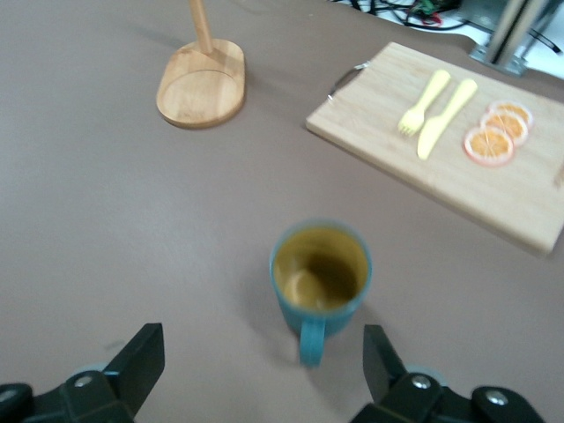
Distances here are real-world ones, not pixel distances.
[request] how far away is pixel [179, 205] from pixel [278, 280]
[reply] 0.186 m
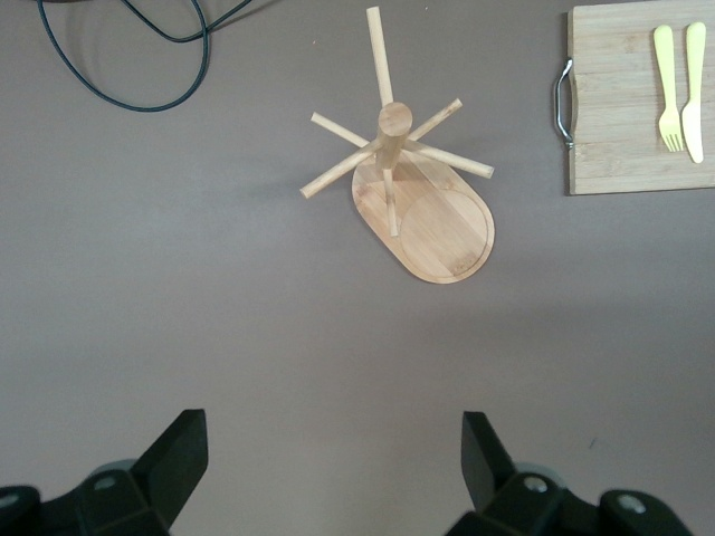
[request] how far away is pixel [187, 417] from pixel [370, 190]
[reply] 0.474 m
